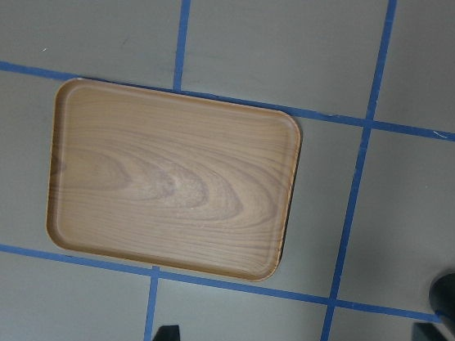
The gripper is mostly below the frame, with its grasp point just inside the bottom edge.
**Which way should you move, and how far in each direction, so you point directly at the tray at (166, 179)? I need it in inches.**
5.6 to the left; 1.7 up

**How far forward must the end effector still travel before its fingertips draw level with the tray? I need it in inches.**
13.4

